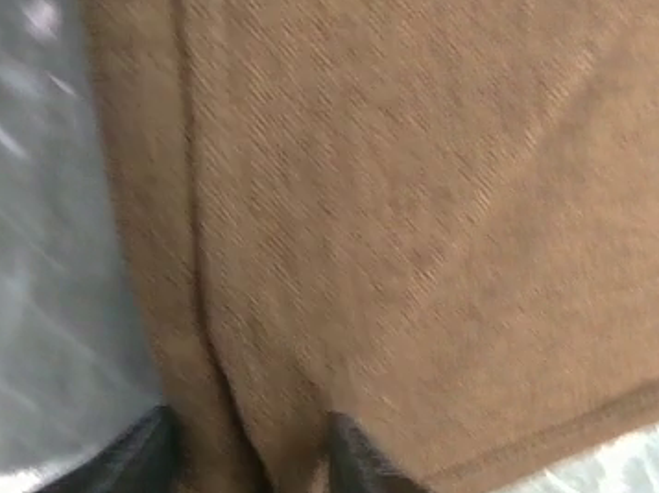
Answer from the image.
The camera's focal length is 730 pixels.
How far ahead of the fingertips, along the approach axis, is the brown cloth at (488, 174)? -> Roughly 5.1 centimetres ahead of the tips.
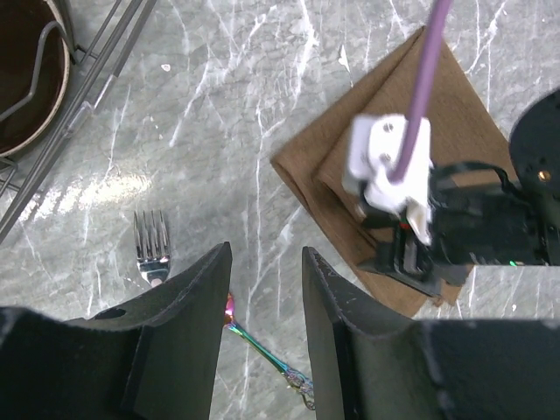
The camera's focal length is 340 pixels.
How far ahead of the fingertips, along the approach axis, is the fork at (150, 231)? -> Roughly 8.6 centimetres ahead of the tips.
